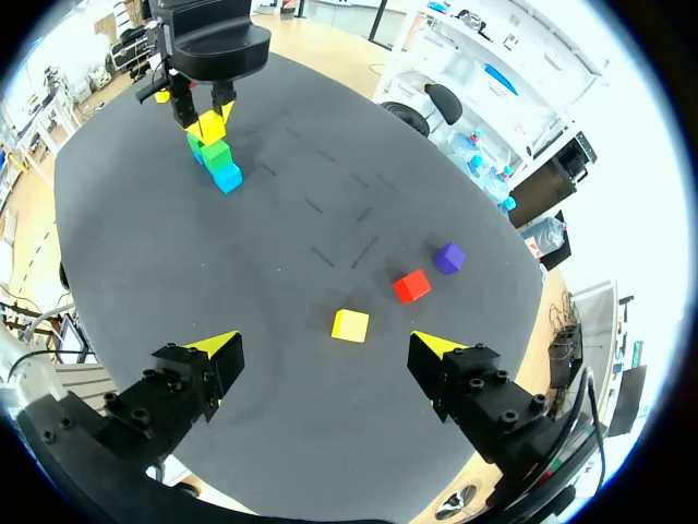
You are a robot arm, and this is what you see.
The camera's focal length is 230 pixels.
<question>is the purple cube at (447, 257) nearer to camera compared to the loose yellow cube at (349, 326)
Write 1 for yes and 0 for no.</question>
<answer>0</answer>
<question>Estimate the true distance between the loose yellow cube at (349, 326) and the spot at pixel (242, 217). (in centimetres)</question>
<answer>18.7</answer>
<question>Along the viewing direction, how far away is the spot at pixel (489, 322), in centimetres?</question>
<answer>30.2</answer>
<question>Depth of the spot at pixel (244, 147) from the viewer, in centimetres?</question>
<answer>31.6</answer>
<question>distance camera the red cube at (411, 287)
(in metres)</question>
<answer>0.258</answer>
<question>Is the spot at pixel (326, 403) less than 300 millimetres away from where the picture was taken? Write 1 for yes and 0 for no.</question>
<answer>1</answer>
